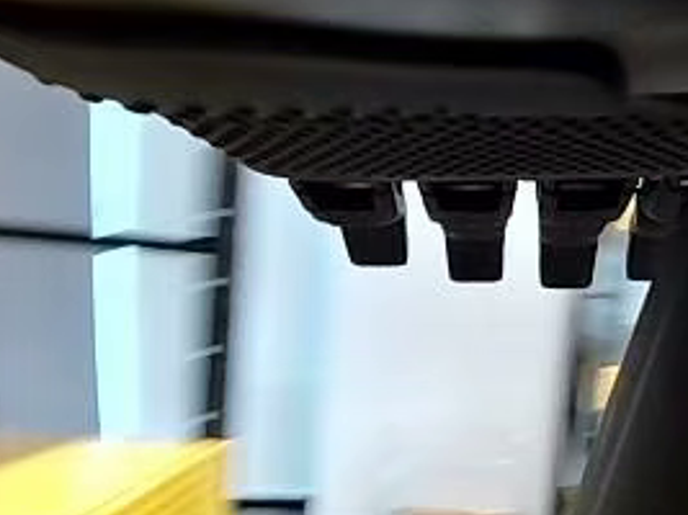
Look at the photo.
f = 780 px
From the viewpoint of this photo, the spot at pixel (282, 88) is 0.07 meters away.
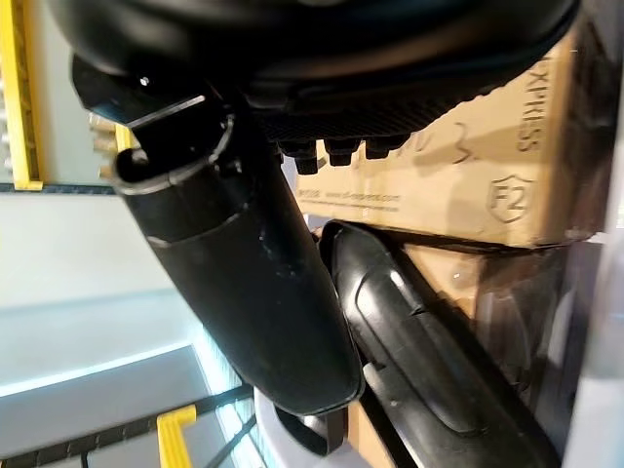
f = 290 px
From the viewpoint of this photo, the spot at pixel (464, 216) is 0.22 meters away.
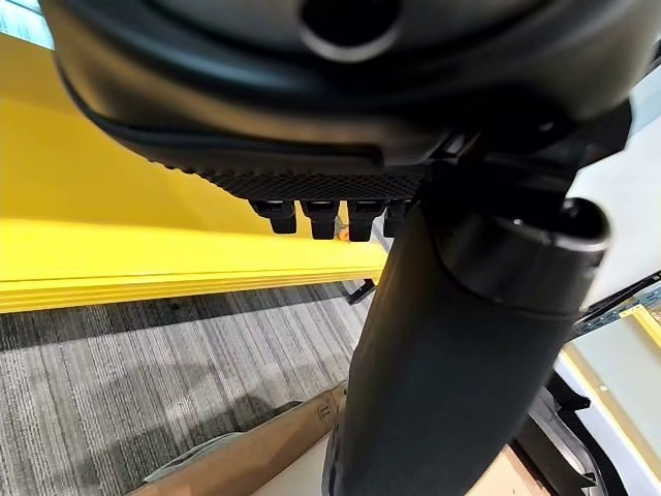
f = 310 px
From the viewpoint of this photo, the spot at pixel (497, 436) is 0.08 meters away.
